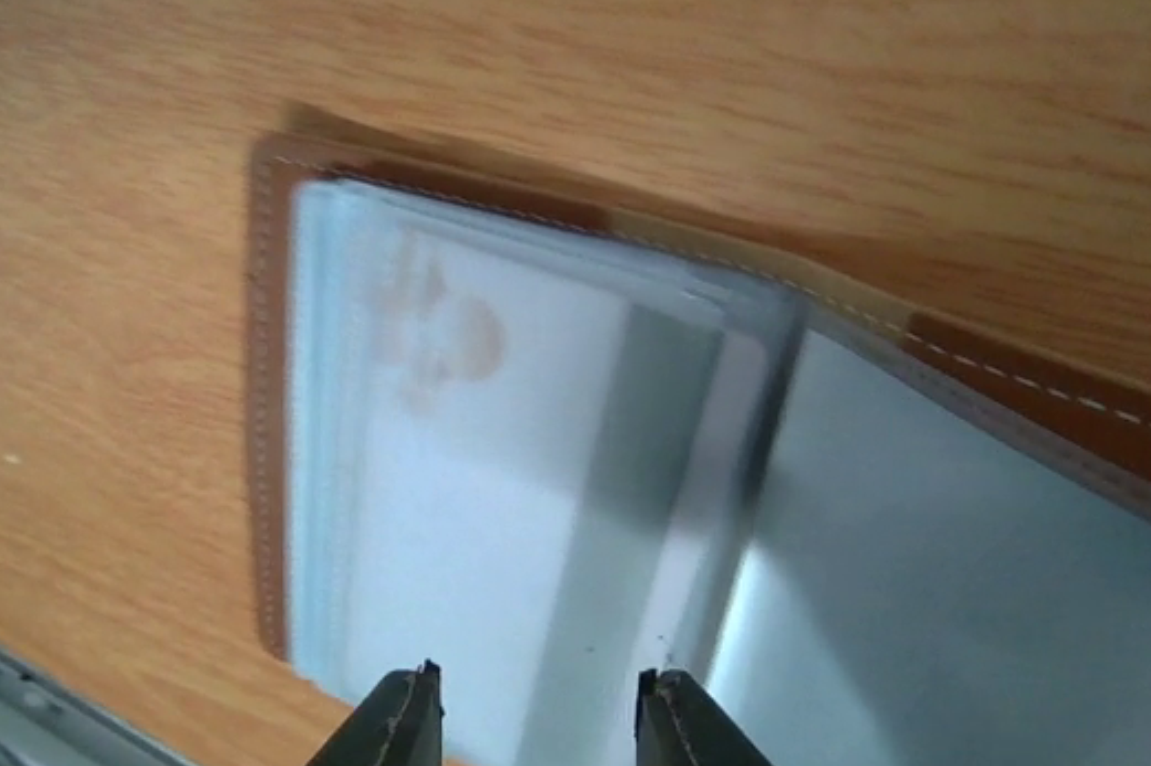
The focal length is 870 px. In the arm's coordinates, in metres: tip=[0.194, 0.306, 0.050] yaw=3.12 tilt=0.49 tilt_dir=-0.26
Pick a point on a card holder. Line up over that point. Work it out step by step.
Card holder: pixel (579, 438)
Spot straight below the gripper: (641, 585)
Error right in the image ≈ -0.009 m
Error up in the image ≈ 0.021 m
Image right, in the arm's axes = (cos(yaw), sin(yaw)) = (cos(3.12), sin(3.12)) = (-1.000, 0.022)
Image up, in the arm's axes = (-sin(yaw), cos(yaw)) = (-0.022, -1.000)
Move = error right × image right + error up × image up = -0.009 × (-1.000, 0.022) + 0.021 × (-0.022, -1.000) = (0.009, -0.021) m
Target = tip + move = (0.194, 0.306) + (0.009, -0.021) = (0.203, 0.285) m
Distance to move = √(0.009² + (-0.021)²) = 0.023 m
Lined up before moving (within 0.02 m)? 0.023 ≥ 0.02, so no
